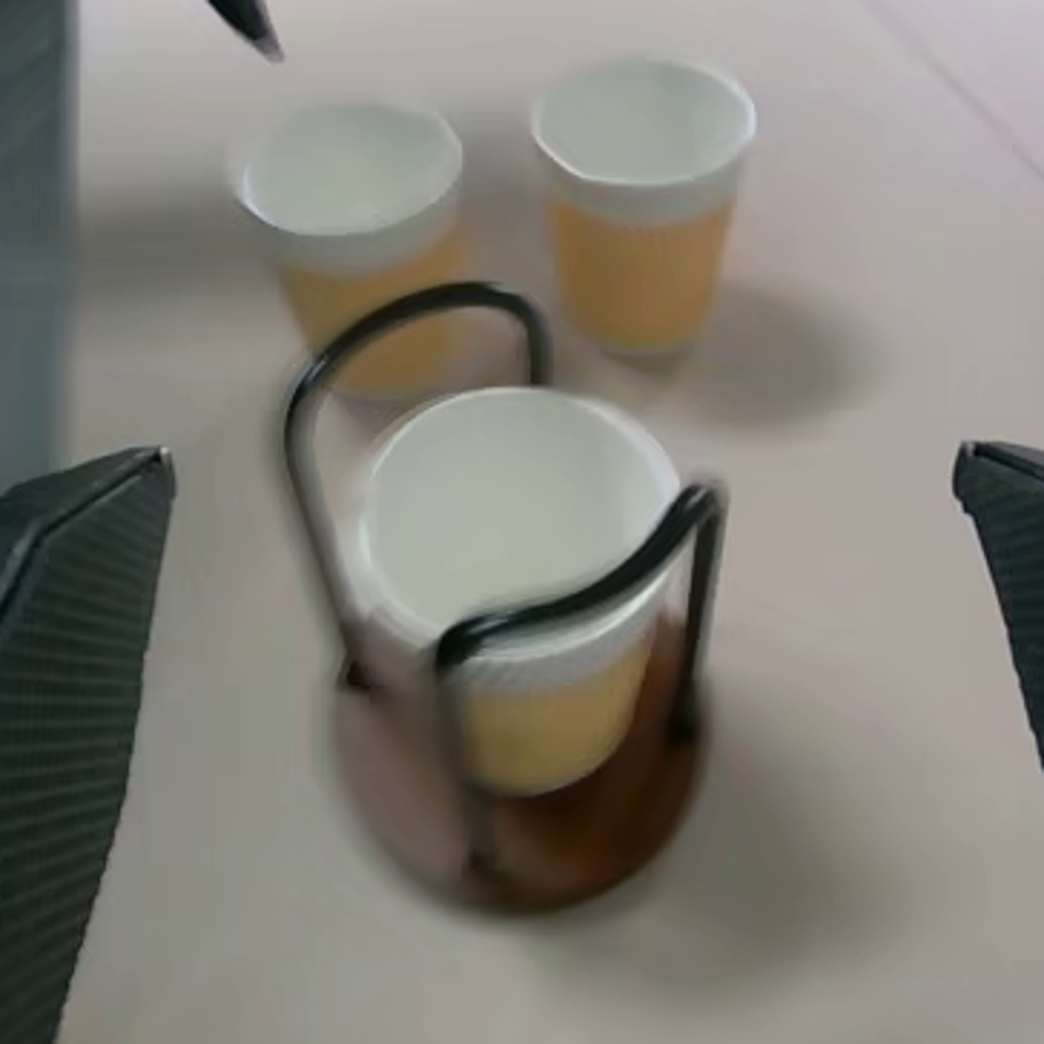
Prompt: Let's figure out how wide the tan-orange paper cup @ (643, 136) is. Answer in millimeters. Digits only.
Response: 57

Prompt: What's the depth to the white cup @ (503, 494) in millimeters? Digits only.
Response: 244

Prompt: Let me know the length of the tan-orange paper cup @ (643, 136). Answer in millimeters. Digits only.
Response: 100

